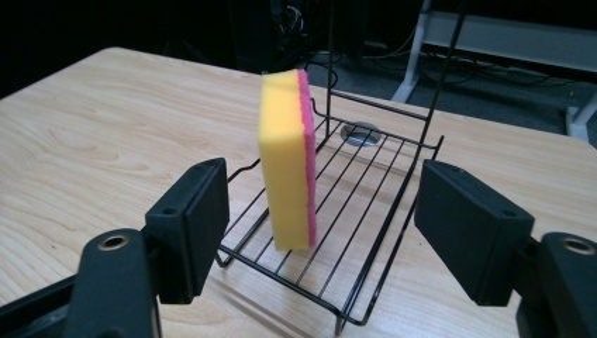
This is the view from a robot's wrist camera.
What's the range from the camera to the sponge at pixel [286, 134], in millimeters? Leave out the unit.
155
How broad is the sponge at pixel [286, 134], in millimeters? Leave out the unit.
29
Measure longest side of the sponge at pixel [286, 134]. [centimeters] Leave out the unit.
12.5
